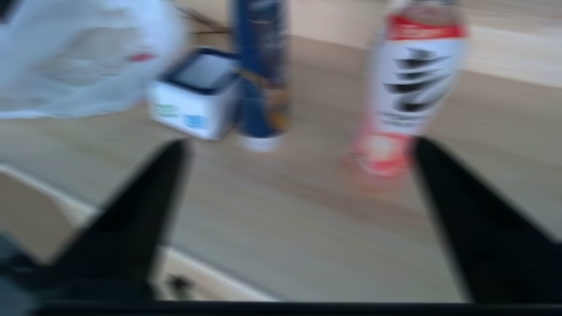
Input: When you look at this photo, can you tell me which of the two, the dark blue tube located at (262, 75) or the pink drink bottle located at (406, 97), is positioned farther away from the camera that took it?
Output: The farther one is the dark blue tube.
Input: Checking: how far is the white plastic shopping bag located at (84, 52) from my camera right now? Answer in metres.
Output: I'd say 0.543 m.
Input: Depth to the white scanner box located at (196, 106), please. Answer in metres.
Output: I'd say 0.340 m.
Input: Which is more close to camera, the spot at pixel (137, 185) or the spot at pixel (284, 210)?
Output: The spot at pixel (137, 185) is in front.
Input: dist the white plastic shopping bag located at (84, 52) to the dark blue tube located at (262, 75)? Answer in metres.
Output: They're about 0.458 m apart.
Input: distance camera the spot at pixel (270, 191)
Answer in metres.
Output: The camera is 0.318 m from the spot at pixel (270, 191).
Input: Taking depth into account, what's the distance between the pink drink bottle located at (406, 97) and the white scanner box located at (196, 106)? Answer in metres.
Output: Straight line: 0.229 m.
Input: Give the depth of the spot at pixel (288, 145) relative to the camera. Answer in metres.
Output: The spot at pixel (288, 145) sits about 0.367 m away.
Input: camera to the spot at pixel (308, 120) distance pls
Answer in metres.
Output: About 0.402 m from the camera.
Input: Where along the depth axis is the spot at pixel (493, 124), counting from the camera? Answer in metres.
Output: The spot at pixel (493, 124) sits about 0.396 m away.
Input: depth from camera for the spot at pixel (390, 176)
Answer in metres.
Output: 0.269 m.
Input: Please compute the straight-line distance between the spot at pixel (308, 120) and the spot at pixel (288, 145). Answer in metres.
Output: It comes to 0.057 m.
